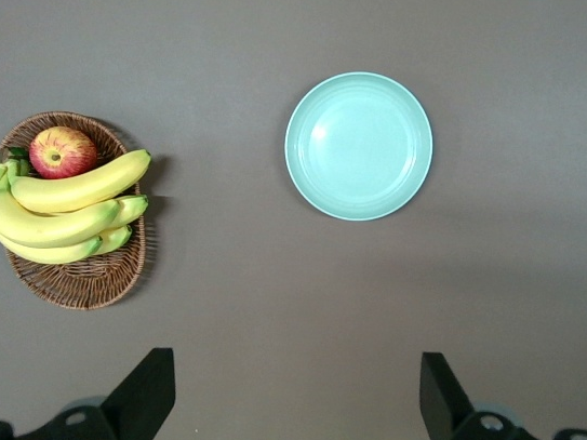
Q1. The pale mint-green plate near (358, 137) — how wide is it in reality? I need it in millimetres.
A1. It's about 197 millimetres across.

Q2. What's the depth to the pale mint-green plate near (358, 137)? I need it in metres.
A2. Approximately 0.584 metres.

